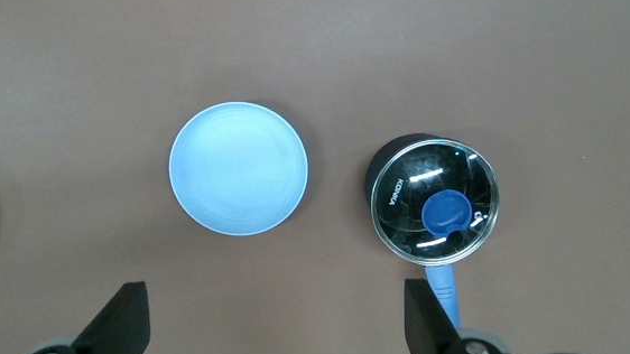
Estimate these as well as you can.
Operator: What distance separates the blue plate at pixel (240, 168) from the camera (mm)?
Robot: 649 mm
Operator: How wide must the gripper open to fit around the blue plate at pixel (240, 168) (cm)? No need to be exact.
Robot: 20 cm
